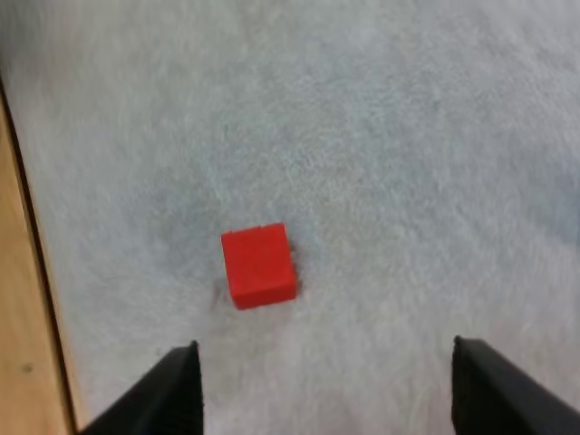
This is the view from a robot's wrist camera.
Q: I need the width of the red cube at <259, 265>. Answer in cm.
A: About 4.1 centimetres.
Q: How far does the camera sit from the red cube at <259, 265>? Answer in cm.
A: About 32.9 centimetres.
